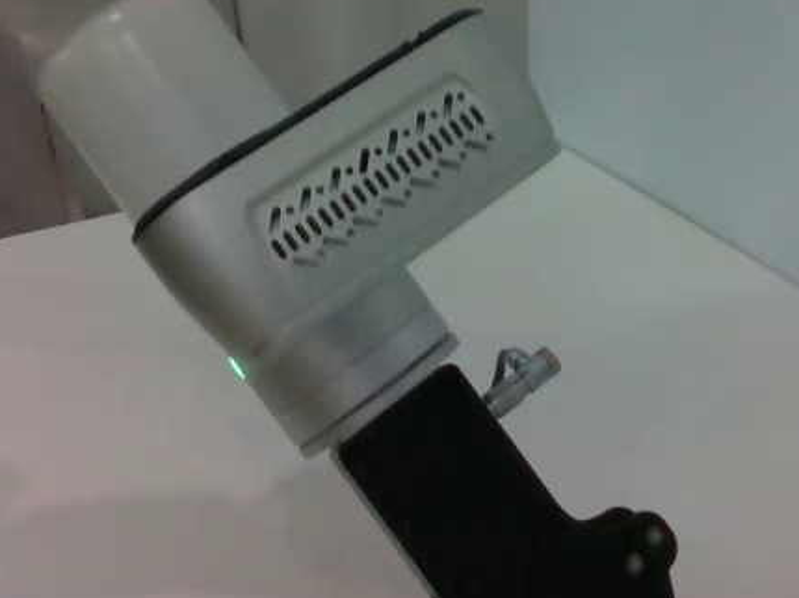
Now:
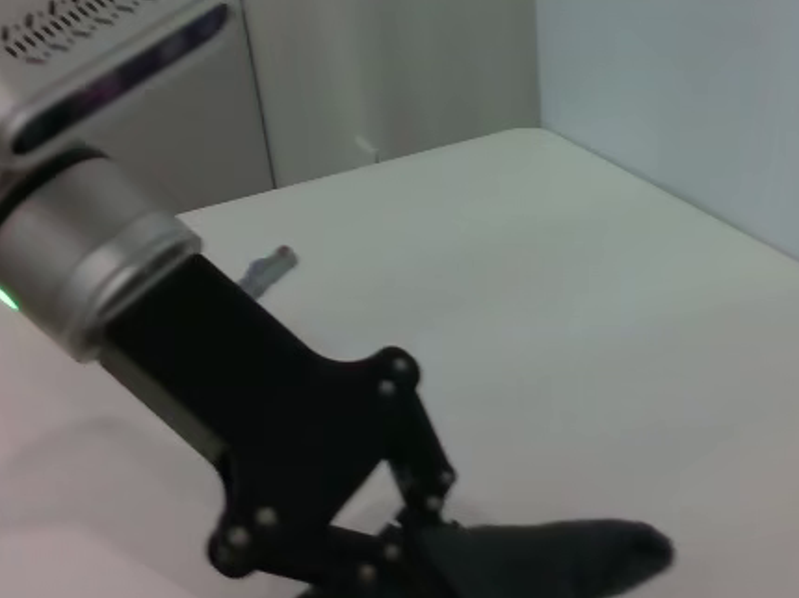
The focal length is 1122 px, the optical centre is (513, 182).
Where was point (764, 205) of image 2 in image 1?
[751, 218]
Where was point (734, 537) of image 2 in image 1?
[708, 562]
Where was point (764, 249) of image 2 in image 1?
[750, 263]
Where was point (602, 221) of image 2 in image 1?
[587, 228]
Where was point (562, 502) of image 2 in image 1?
hidden
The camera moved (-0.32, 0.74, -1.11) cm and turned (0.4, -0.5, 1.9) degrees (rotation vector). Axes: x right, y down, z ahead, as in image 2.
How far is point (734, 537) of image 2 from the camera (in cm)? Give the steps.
Same point in image 1: (708, 562)
Lens distortion: small
Without the rotation = (708, 562) rotated by (-0.4, 0.5, -1.9) degrees = (731, 564)
Disparity in y = 564 - 537 = 27 px
Pixels from centre = 564 - 182 = 382 px
Depth = (focal length * move down - pixels from centre * move ahead) / disparity = (1122 * 0.74 - 382 * (-1.11)) / 27 = (830.28 - (-424.02)) / 27 = 1254.3 / 27 = 46.5 cm
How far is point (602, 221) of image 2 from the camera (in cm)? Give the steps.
Same point in image 1: (587, 228)
Lens distortion: small
Without the rotation = (587, 228) rotated by (-0.4, 0.5, -1.9) degrees = (598, 233)
Disparity in y = 233 - 221 = 12 px
Pixels from centre = 233 - 182 = 51 px
Depth = (focal length * move down - pixels from centre * move ahead) / disparity = (1122 * 0.74 - 51 * (-1.11)) / 12 = (830.28 - (-56.61)) / 12 = 886.89 / 12 = 73.9 cm
